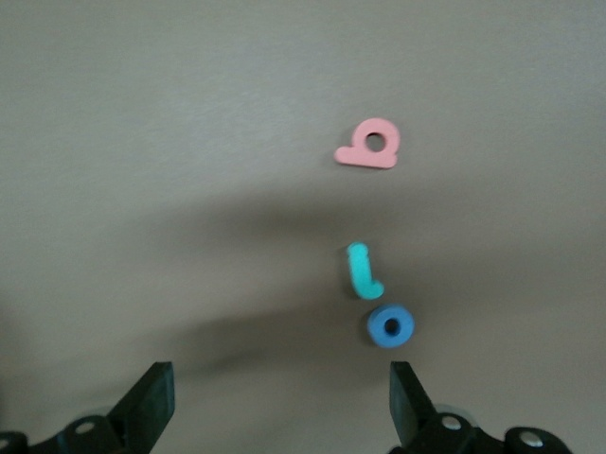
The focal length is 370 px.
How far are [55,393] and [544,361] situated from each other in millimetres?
295

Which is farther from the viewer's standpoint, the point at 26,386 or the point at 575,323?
the point at 575,323

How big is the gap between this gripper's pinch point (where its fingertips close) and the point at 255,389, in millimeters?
64

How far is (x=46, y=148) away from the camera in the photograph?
18.6 cm

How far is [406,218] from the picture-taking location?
20.8 cm

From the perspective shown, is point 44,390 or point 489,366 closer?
point 44,390

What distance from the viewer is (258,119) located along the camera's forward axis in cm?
19.3

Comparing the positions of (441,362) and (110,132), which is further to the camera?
(441,362)

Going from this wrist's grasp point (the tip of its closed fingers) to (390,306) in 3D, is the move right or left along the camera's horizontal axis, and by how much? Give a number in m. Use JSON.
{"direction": "right", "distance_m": 0.059}

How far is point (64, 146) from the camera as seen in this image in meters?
0.186

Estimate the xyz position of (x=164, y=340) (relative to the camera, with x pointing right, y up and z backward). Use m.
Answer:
(-0.080, -0.062, -0.207)

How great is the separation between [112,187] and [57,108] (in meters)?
0.047

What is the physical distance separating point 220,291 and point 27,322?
105mm

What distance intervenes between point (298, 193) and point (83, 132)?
11.5 cm

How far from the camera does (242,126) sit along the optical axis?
7.58 inches

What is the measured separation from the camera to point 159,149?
191 mm

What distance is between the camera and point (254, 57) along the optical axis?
187 millimetres

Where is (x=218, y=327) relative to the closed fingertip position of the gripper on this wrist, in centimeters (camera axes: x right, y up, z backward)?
(-4.0, 0.7, -4.5)

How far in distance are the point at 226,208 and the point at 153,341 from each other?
0.087 m

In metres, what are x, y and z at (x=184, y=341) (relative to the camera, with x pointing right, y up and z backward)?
(-0.069, -0.063, -0.208)

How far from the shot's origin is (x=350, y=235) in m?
0.207

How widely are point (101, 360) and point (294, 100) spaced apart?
0.180 meters

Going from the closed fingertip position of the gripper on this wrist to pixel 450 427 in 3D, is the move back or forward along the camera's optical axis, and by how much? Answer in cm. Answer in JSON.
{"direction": "back", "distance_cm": 6.2}

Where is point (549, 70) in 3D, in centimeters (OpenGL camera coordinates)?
(13.5, 8.9, -20.1)

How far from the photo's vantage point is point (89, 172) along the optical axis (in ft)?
0.622
